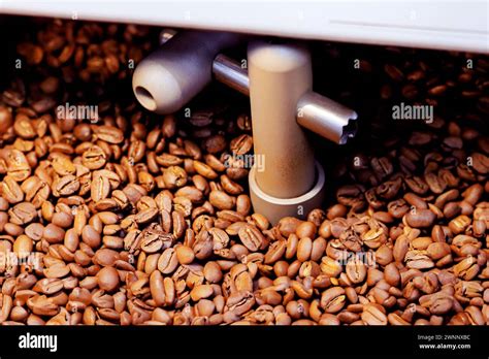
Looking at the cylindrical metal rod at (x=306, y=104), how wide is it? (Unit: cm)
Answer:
About 1.4 centimeters
